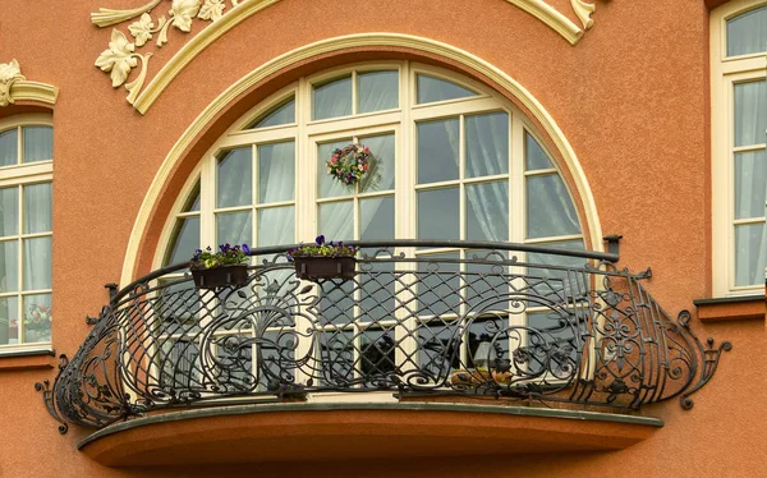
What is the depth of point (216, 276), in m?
11.344
